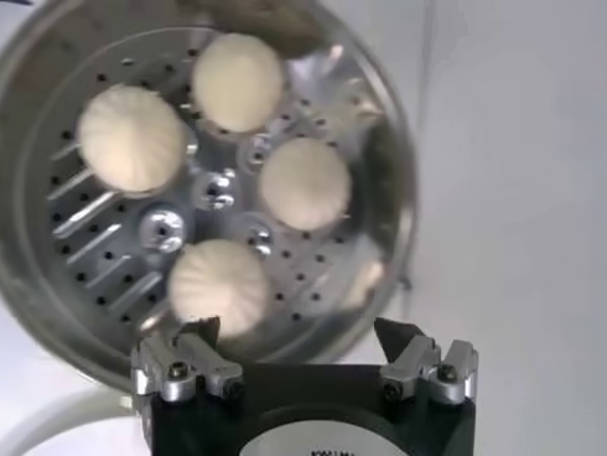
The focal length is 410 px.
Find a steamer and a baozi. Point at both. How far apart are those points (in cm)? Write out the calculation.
Steamer: pixel (1, 222), depth ≈ 24.8 cm
Baozi: pixel (304, 182), depth ≈ 32.4 cm
Offset across the image ≈ 19.1 cm
Depth offset = 32.4 − 24.8 = 7.6 cm
Distance = √(offset across the image² + depth offset²) = √(19.1² + 7.6²) = 20.6 cm
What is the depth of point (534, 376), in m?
0.563
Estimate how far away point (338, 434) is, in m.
0.124
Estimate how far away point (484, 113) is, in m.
0.615
